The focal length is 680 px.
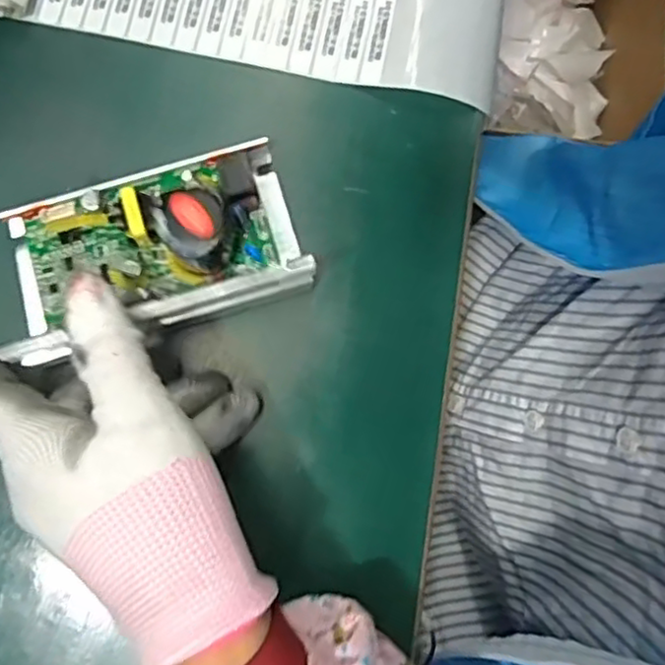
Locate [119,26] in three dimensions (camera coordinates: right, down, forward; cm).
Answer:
(-10.9, -15.8, 32.9)

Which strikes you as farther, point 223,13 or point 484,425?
point 484,425

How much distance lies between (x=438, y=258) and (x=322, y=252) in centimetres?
5.6

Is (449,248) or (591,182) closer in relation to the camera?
(449,248)

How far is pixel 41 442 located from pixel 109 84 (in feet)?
0.617

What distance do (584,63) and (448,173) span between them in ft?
2.540

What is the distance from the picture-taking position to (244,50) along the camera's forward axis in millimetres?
332

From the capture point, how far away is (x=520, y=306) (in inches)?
17.66

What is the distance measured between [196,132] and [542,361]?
0.725 ft

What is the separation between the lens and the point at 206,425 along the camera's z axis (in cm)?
29.2

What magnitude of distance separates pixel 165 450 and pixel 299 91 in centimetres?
19.5

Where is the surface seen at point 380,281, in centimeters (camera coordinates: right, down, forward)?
(2.2, -2.5, 32.6)

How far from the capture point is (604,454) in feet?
1.081

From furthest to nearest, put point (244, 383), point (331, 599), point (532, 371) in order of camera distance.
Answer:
point (532, 371), point (244, 383), point (331, 599)

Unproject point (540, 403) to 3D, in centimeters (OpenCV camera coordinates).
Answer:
(10.9, 3.6, 38.0)

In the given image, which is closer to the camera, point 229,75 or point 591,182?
point 229,75

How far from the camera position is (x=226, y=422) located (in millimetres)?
294

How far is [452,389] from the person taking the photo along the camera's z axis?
1.518 ft

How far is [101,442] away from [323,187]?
0.537 ft

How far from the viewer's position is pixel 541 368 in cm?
38.5

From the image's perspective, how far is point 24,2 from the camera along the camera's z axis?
0.315m

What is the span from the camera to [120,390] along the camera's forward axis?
23.1 centimetres

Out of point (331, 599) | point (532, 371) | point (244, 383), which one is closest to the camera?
point (331, 599)
